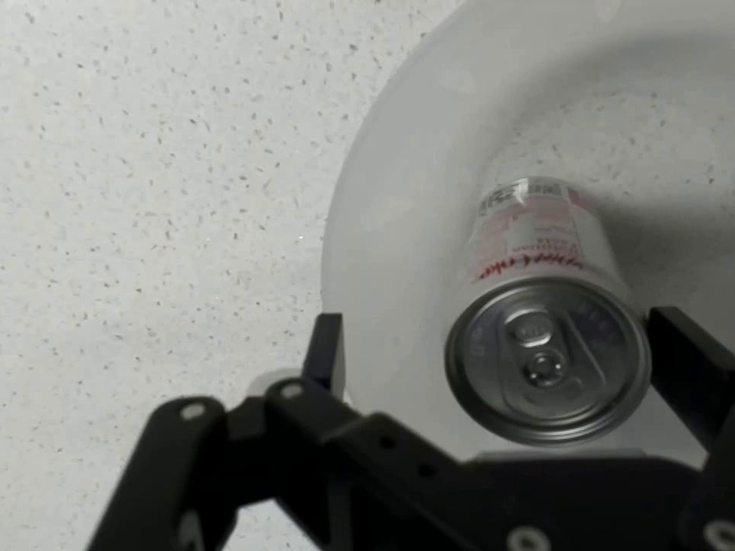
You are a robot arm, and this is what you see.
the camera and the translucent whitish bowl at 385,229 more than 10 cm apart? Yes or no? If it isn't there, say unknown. Yes.
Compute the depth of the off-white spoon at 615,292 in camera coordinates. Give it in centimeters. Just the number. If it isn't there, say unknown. unknown
